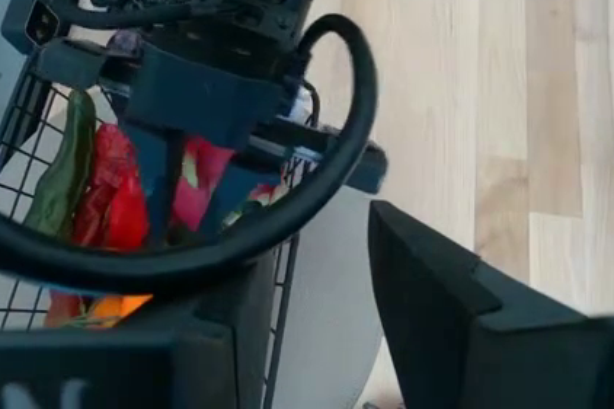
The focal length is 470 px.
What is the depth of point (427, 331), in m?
0.072
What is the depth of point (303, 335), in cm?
39.4
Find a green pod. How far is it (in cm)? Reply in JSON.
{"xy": [63, 181], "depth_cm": 35.5}
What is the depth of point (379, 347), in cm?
38.8
